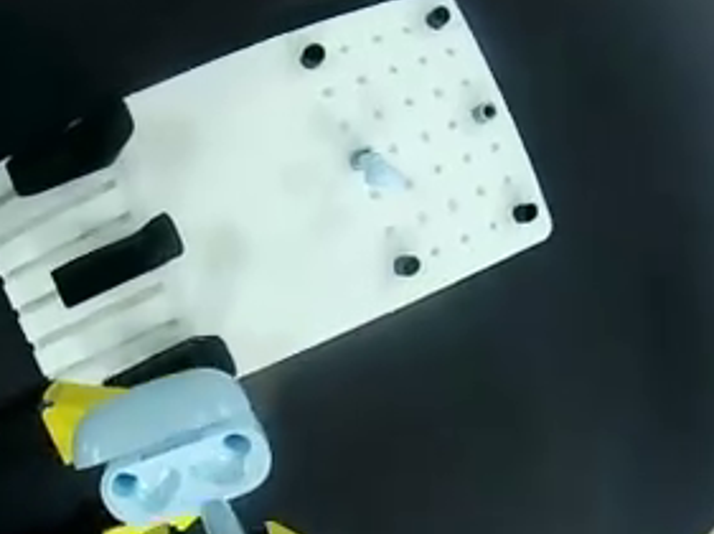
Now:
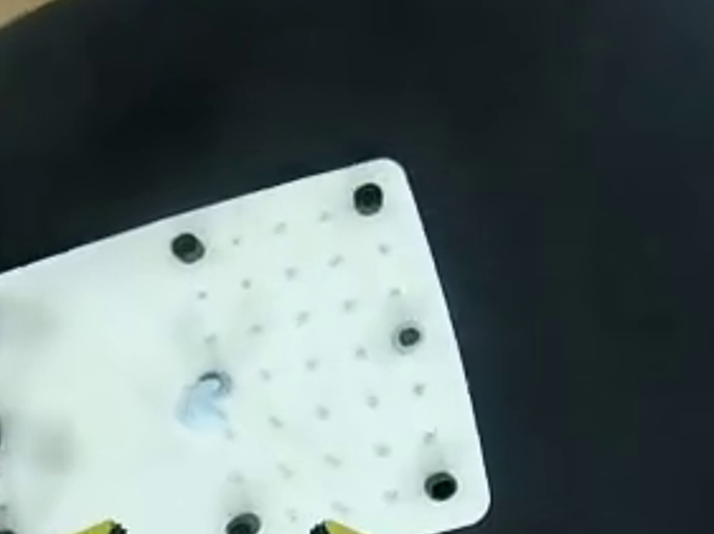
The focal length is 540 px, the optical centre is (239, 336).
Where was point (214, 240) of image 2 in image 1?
[328, 49]
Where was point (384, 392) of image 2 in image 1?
[474, 151]
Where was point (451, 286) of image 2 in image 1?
[499, 76]
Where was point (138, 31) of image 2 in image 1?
out of view
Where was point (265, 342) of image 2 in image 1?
[387, 123]
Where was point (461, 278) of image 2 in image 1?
[502, 72]
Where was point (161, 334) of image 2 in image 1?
[303, 127]
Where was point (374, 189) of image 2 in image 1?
[443, 9]
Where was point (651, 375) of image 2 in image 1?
[625, 136]
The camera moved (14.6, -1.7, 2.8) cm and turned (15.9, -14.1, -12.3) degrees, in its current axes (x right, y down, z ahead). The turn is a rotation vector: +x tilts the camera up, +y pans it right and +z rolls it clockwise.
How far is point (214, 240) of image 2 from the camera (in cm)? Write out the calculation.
Same point in image 1: (328, 49)
Lens distortion: too large to triangulate
Estimated depth ≈ 23.4 cm
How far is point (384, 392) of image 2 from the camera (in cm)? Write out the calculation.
Same point in image 1: (474, 151)
Lens distortion: too large to triangulate
Estimated depth ≈ 20.9 cm
